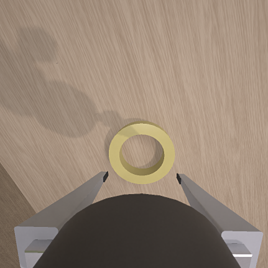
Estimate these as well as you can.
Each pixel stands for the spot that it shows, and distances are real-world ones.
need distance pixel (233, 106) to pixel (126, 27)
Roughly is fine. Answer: 21 cm
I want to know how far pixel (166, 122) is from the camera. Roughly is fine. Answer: 22 cm
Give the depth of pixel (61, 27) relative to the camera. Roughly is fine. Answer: 21 cm
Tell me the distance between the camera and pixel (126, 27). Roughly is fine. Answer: 19 cm
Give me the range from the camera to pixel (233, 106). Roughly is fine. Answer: 20 cm
